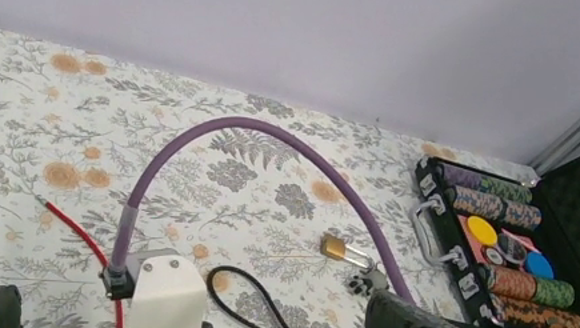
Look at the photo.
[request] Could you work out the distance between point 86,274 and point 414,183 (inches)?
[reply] 21.9
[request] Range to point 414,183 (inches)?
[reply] 36.5
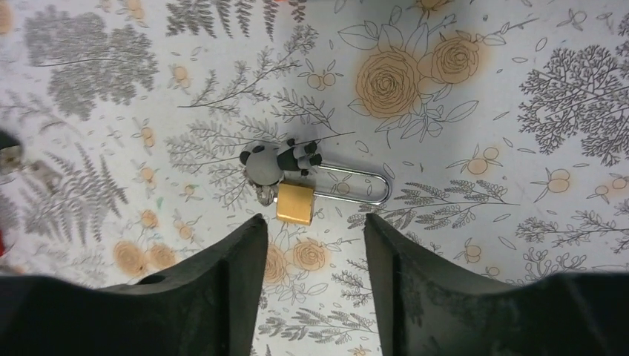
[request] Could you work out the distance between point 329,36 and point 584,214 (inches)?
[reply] 7.6
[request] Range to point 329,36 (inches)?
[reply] 8.0
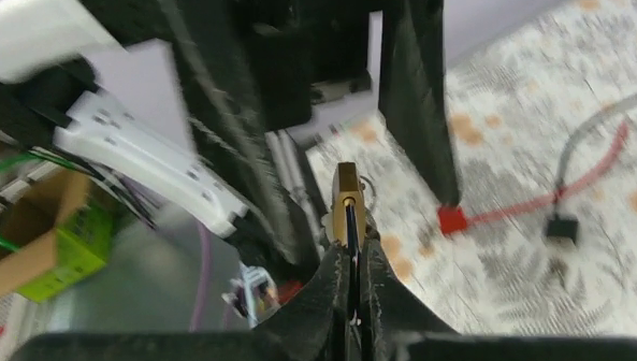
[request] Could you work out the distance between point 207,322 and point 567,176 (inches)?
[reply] 20.1
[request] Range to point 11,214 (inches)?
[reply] 36.5
